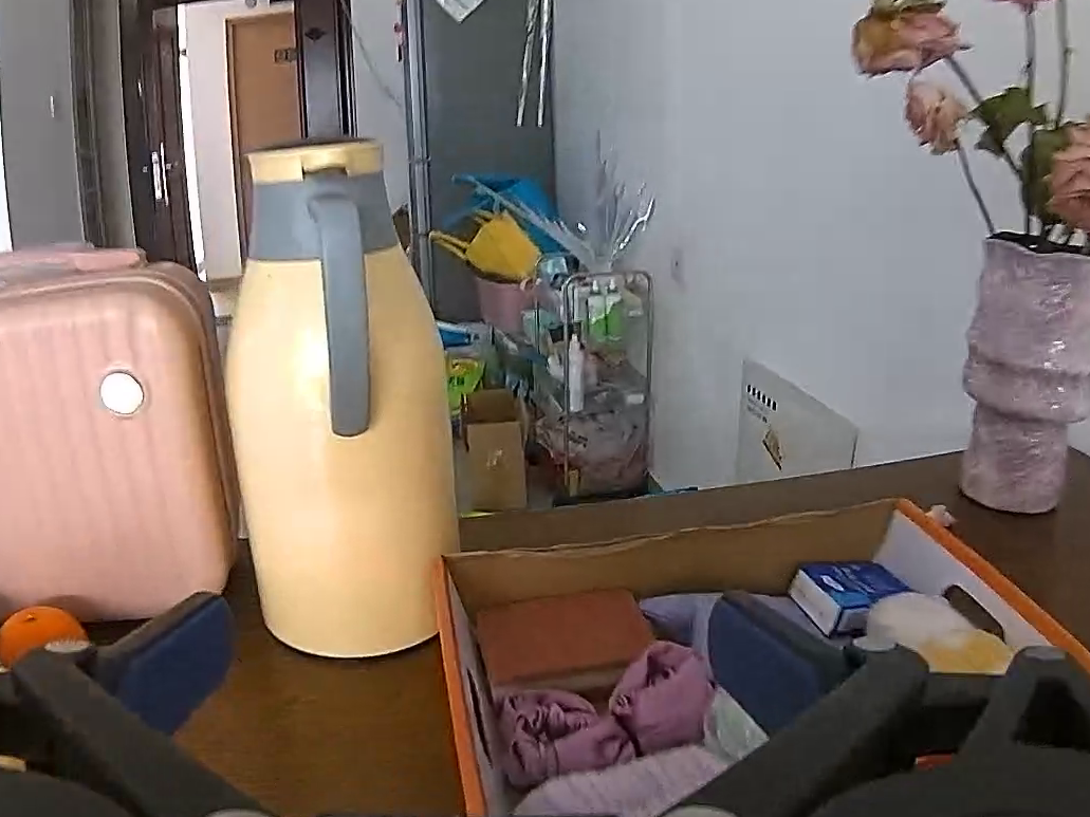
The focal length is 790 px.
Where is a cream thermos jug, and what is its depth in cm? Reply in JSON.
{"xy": [333, 359], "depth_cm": 39.0}
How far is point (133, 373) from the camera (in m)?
0.449
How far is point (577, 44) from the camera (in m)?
2.553
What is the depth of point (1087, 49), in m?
0.608
